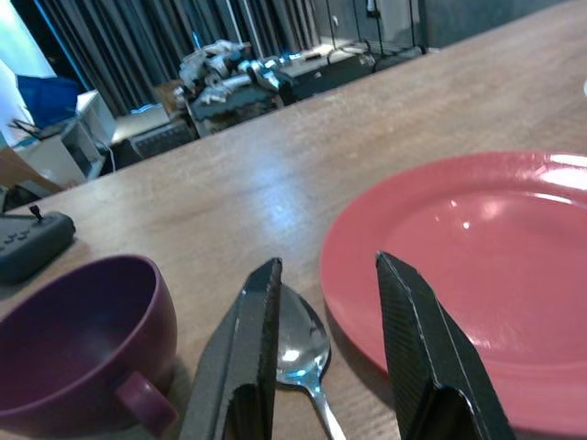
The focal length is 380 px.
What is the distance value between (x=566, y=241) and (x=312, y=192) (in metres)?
0.198

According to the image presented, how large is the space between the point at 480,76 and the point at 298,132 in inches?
9.71

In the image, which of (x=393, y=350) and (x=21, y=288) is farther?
(x=21, y=288)

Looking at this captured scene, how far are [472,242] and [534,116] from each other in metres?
0.203

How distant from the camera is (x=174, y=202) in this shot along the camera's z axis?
416 millimetres

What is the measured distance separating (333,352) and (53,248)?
0.331 m

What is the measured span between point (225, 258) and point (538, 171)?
24.1 cm

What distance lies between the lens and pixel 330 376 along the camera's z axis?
0.183 m

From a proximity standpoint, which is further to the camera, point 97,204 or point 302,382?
point 97,204

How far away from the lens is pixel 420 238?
0.251 m

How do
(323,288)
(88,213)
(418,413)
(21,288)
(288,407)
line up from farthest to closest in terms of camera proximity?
(88,213) > (21,288) > (323,288) > (288,407) > (418,413)

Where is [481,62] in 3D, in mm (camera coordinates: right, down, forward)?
(260, -220, 528)

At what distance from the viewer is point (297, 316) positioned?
0.205 meters

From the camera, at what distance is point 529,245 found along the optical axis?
0.725ft

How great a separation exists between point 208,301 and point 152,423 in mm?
114

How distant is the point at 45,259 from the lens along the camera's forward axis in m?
0.373

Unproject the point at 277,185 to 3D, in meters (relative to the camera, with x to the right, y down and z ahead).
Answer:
(-0.020, -0.033, 0.382)

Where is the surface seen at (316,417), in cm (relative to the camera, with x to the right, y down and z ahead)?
(0.9, 9.1, 16.8)

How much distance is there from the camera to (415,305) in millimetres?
80

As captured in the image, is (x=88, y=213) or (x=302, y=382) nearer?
(x=302, y=382)

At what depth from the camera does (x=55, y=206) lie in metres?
0.513

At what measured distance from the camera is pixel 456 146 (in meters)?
0.347

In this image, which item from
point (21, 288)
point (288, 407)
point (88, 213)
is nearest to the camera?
point (288, 407)
